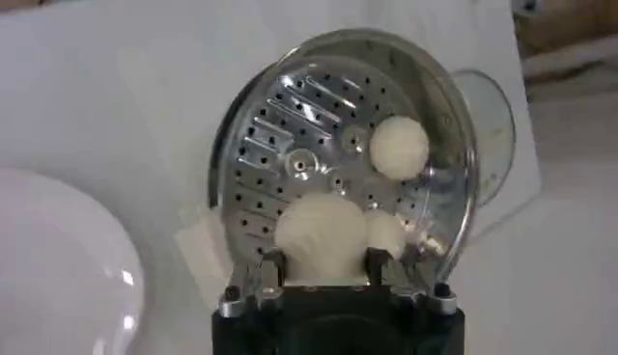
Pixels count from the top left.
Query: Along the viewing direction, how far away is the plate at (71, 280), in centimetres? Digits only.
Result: 38.9
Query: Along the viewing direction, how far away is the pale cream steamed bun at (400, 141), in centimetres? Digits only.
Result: 35.7
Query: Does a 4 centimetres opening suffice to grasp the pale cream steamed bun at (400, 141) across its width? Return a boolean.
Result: False
